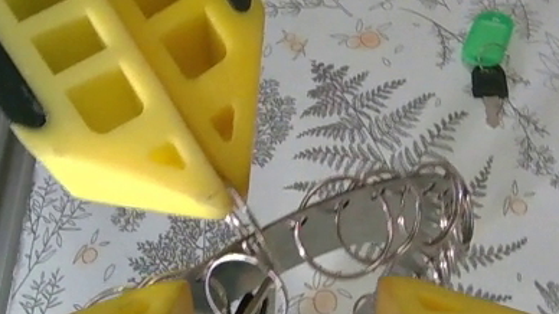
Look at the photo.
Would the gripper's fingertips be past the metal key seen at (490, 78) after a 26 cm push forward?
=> Yep.
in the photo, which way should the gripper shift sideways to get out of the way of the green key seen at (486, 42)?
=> Left.
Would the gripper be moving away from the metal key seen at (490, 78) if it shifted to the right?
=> Nope.
